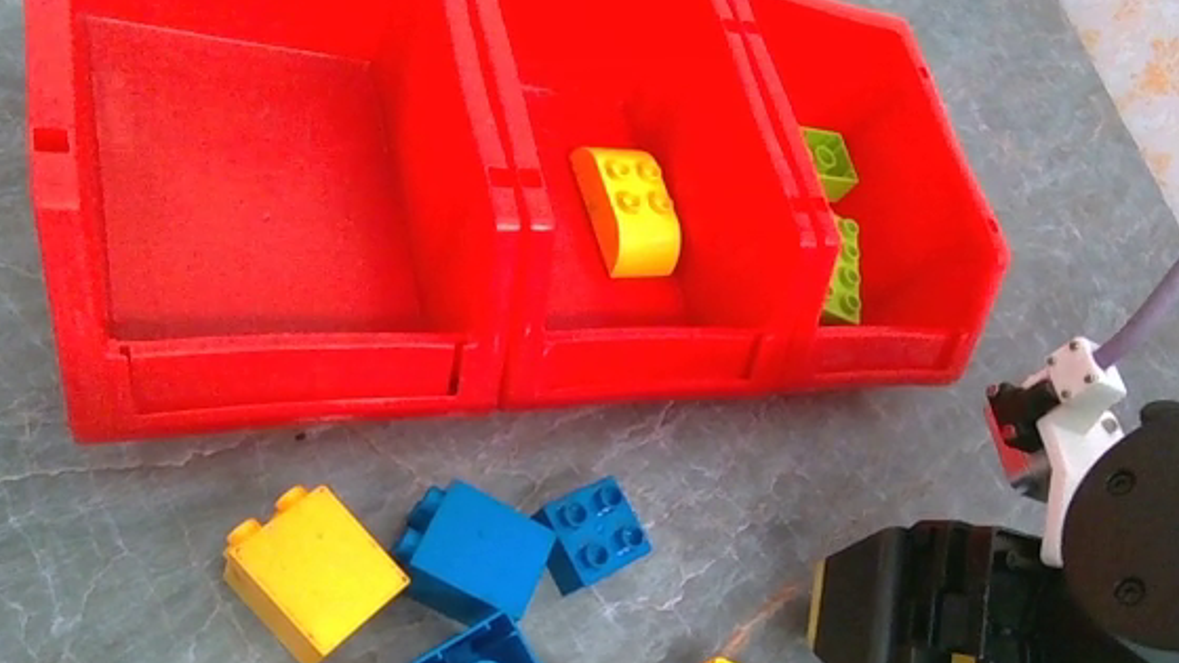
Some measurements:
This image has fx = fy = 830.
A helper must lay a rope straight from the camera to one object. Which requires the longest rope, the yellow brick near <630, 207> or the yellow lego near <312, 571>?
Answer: the yellow brick
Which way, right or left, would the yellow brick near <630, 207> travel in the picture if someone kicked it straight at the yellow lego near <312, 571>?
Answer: left
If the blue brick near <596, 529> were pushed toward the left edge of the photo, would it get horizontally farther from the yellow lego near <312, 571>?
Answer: no
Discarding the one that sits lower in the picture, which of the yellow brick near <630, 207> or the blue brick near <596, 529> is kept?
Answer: the yellow brick
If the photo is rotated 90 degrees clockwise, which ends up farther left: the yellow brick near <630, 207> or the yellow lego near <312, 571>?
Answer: the yellow lego
